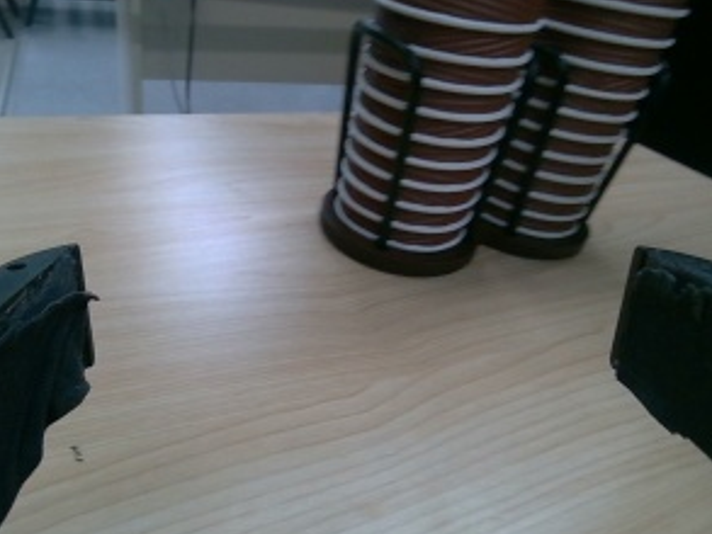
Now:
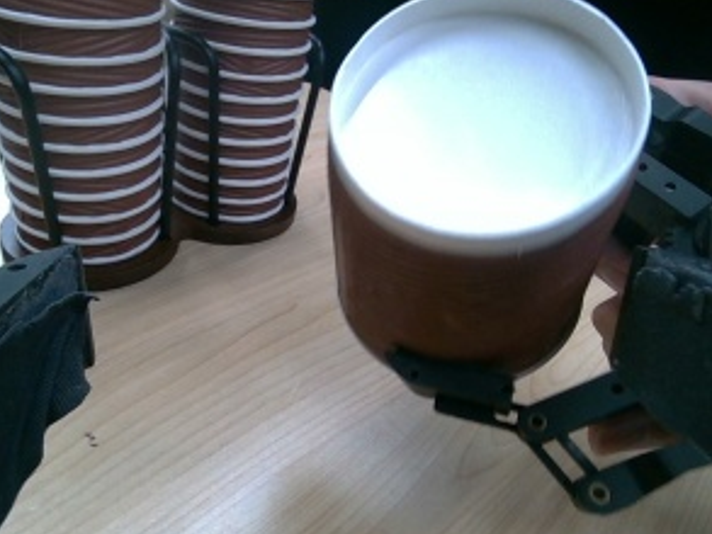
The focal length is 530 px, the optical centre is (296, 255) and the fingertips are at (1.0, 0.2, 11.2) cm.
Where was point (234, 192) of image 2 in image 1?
[538, 206]
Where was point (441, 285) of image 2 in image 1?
out of view
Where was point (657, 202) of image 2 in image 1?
out of view
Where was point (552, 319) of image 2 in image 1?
out of view
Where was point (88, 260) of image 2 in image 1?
[405, 246]
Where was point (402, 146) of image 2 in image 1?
out of view
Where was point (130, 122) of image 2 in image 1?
[485, 123]
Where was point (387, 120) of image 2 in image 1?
out of view
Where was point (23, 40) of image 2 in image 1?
[426, 37]
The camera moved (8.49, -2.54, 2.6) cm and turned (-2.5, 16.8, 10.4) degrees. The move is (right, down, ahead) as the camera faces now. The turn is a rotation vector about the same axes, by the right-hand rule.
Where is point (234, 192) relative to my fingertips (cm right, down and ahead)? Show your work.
In image 1: (538, 206)
Lens distortion: small
Corrected for the turn = (538, 206) rotated by (2.5, -16.8, -10.4) degrees = (356, 161)
Parallax in x = 356 - 234 = 122 px
Pixels from centre = 356 - 296 = 60 px
Depth = (focal length · move right - pixels from centre · move ahead) / parallax = (530 · 8.49 - 60 · 2.6) / 122 = (4499.7 - 156) / 122 = 4343.7 / 122 = 35.6 cm
Right of the camera = (x - centre x) · depth / focal length = (234 - 296) · 35.6 / 530 = -4.2 cm
Down from the camera = (y - centre y) · depth / focal length = (192 - 255) · 35.6 / 530 = -4.2 cm
Offset = (right, down, depth) - fingertips = (-4.2, -4.2, 35.6) - (1.0, 0.2, 11.2) = (-5.2, -4.4, 24.4) cm
Would closing now pinch that exact spot? no
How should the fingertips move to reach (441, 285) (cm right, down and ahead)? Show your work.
In image 1: out of view, so can't triangulate
Estimated depth ≈ 12.2 cm
Right of the camera = (x - centre x) · depth / focal length = (441 - 296) · 12.2 / 530 = 3.3 cm
Down from the camera = (y - centre y) · depth / focal length = (285 - 255) · 12.2 / 530 = 0.7 cm
Offset = (right, down, depth) - fingertips = (3.3, 0.7, 12.2) - (1.0, 0.2, 11.2) = (2.3, 0.5, 1.0) cm
Would closing now pinch that exact spot? maybe
